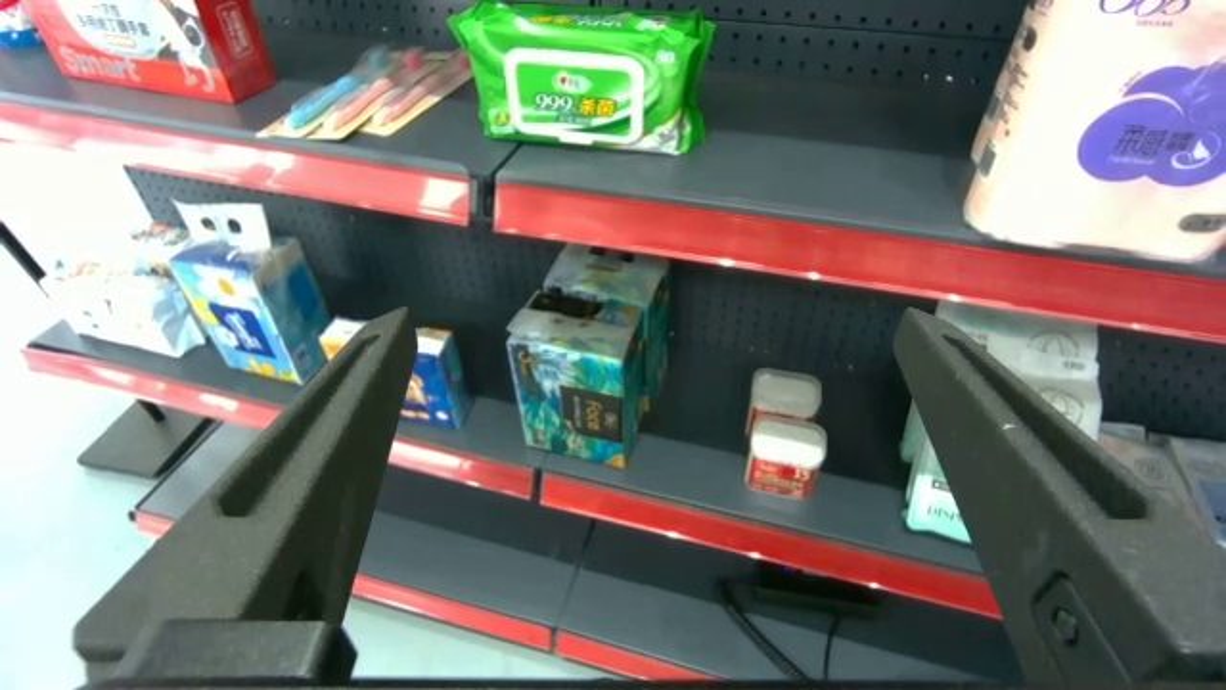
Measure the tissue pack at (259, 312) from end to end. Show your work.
Actual size: about 18.6 cm
Endpoints: (231, 245), (287, 380)
Apparent size = sqrt((287 - 231)^2 + (380 - 245)^2) = 146 px
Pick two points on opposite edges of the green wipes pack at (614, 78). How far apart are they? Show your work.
Actual size: about 18.6 cm
Endpoints: (473, 70), (696, 83)
Apparent size = sqrt((696 - 473)^2 + (83 - 70)^2) = 223 px
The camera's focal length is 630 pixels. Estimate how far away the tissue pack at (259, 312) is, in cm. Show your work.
Depth = focal length * actual size / apparent size = 630 * 18.6 / 146 = 80.3 cm
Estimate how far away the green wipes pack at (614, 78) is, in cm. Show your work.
Depth = focal length * actual size / apparent size = 630 * 18.6 / 223 = 52.5 cm
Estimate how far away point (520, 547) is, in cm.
106.1
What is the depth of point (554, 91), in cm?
51.3
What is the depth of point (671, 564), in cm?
105.6
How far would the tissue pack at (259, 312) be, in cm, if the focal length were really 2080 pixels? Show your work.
Depth = focal length * actual size / apparent size = 2080 * 18.6 / 146 = 265.0 cm
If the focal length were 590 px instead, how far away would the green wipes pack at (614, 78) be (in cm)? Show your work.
Depth = focal length * actual size / apparent size = 590 * 18.6 / 223 = 49.2 cm
